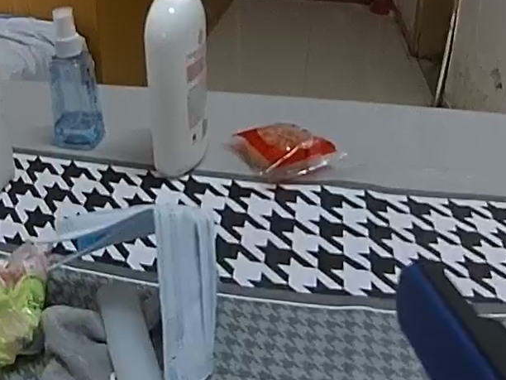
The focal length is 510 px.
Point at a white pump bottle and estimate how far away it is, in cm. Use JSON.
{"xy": [179, 83], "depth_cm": 38.2}
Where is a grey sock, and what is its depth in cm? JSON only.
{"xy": [69, 360], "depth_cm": 22.8}
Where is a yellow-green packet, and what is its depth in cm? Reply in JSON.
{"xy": [7, 310], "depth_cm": 24.7}
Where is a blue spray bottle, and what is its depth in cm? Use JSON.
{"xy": [75, 83], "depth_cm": 44.2}
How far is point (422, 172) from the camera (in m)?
0.405
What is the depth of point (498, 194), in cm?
36.8
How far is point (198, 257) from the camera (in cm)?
24.6
